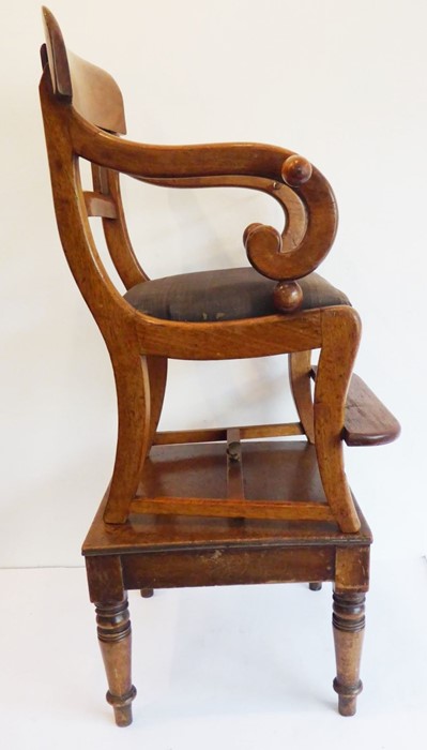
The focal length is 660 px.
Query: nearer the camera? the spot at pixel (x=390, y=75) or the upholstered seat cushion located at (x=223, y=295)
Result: the upholstered seat cushion located at (x=223, y=295)
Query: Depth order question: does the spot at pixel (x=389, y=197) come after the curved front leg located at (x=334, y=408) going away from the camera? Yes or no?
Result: yes
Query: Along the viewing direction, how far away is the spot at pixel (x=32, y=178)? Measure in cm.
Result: 119.3 cm
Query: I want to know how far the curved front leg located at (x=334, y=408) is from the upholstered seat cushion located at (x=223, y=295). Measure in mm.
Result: 207 mm
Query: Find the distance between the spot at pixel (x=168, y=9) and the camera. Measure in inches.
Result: 43.6 in
